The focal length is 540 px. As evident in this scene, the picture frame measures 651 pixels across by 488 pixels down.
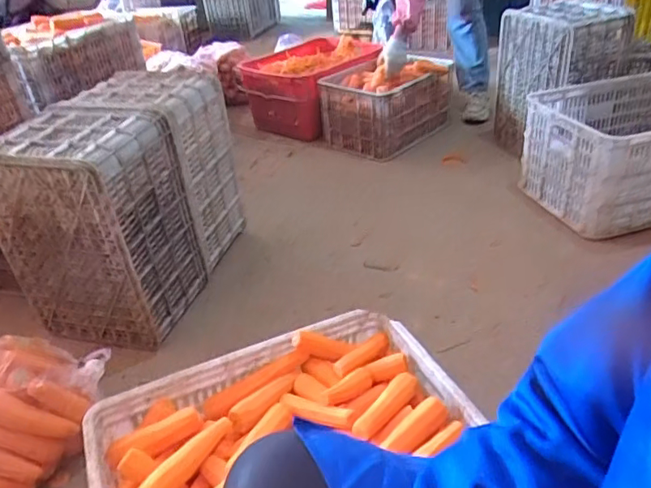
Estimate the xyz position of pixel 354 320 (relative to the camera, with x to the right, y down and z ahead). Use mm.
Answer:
(52, 137, 974)

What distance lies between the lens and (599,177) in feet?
4.99

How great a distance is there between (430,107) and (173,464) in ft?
6.76

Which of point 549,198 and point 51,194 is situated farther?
point 549,198

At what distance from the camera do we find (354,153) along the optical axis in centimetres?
228.0

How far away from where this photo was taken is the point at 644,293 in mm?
316

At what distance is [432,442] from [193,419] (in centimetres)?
35.8

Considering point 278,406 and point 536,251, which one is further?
point 536,251

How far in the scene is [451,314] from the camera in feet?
4.44

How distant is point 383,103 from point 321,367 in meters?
1.55

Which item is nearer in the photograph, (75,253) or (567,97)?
(75,253)

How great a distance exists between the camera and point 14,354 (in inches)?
40.52

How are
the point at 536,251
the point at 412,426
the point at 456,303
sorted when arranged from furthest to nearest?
the point at 536,251
the point at 456,303
the point at 412,426

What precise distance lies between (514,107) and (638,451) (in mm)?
1987

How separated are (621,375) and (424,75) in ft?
7.48

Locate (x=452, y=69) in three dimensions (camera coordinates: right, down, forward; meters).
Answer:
(0.584, -0.800, 2.485)

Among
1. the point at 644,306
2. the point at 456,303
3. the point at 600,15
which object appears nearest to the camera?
the point at 644,306

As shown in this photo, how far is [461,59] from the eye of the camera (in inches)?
97.27

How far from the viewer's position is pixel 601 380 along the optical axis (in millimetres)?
316

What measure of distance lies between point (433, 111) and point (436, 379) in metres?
1.83

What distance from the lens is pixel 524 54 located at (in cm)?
187.9

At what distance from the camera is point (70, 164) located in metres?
1.10

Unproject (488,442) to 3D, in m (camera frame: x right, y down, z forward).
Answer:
(0.109, 0.133, 0.362)
